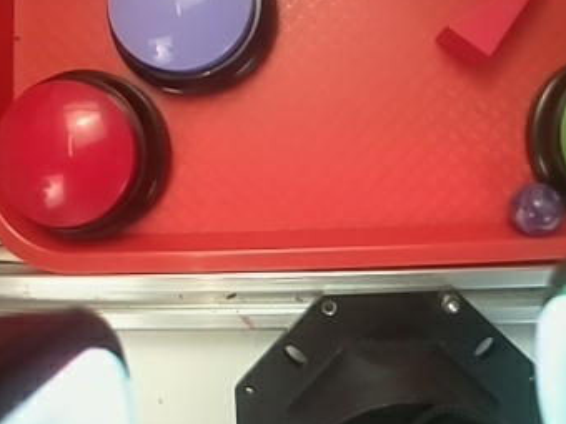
**If the lavender-blue button @ (x=187, y=2) stays put, which way does the small matte red wedge block @ (x=491, y=17) go to reach it, right or left?**
left

**So if the small matte red wedge block @ (x=491, y=17) were to go to where the glossy red button @ (x=74, y=155) is, what's that move in the camera's left/right, up/down and forward/back? Give it in cm. A rough figure will do.**
20 cm to the left / 7 cm down / 1 cm back

**To put the lavender-blue button @ (x=187, y=2) where the red tray @ (x=337, y=190) is, should it go right or left in the photo?**
right

**Reply with right or left: which side of the red tray @ (x=337, y=190) is the small purple ball on in the image?**
right

**Picture-wise, does getting the small matte red wedge block @ (x=491, y=17) to the red tray @ (x=337, y=190) require moving it down or up?**
down

**Answer up or down. In the frame, which way is the glossy red button @ (x=74, y=155) from the lavender-blue button @ (x=187, y=2)?**
down

**Does the small matte red wedge block @ (x=491, y=17) need to move down or up in the image so that it reaches the small purple ball?**
down

**The gripper's maximum opening is 4 cm. Is the small purple ball too wide to go between the fingers?**
no

